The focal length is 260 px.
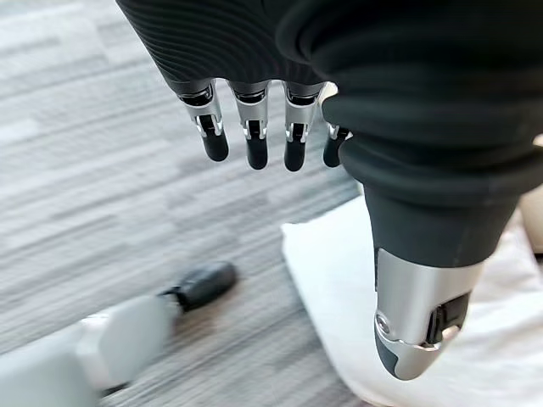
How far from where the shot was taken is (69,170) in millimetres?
518

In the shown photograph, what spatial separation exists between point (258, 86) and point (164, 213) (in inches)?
18.49

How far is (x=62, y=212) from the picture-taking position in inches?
19.69

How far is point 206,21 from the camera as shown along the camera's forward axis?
67 millimetres

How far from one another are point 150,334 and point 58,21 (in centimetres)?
71.9

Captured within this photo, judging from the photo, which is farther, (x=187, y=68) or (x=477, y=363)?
(x=477, y=363)

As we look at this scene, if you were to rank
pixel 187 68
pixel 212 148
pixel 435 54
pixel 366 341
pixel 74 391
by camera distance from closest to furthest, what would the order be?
pixel 435 54, pixel 187 68, pixel 212 148, pixel 74 391, pixel 366 341

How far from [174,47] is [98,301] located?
0.54 metres

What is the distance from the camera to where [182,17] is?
0.219 ft

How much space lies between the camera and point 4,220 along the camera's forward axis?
47.9cm

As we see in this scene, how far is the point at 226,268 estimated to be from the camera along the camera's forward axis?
0.52 meters

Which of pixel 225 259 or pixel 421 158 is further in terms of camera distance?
pixel 225 259

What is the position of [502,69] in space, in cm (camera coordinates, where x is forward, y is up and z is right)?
(4.0, 2.3, 3.4)

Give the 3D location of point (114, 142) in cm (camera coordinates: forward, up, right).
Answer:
(54.6, 15.6, -33.5)

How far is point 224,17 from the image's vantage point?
0.06 metres

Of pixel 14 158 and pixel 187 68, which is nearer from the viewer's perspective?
pixel 187 68

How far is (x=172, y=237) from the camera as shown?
527 millimetres

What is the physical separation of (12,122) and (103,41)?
0.851ft

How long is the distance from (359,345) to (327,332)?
80 mm

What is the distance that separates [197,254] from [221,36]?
49.6 centimetres

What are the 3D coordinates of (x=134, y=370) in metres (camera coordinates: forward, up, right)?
(0.282, -0.161, -0.152)

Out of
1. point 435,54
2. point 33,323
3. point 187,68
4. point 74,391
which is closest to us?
point 435,54

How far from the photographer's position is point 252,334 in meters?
0.52
